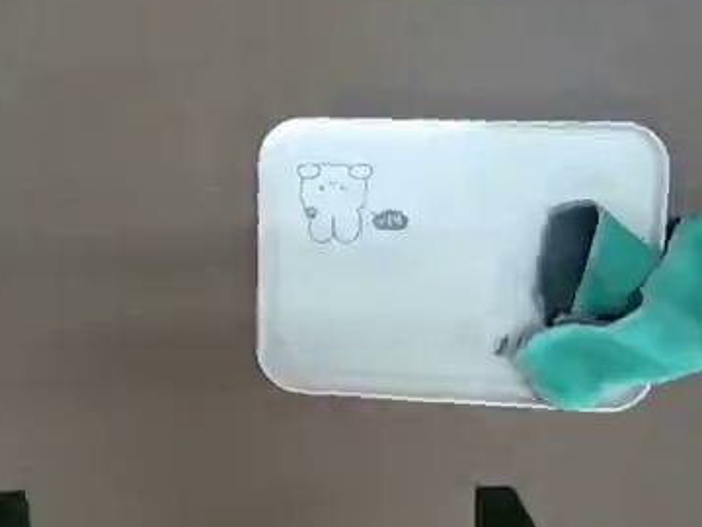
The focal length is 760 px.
Am I, at my fingertips, closer than 0.33 m to the fluffy teal-green terry cloth at (638, 313)?
a: Yes b: No
b

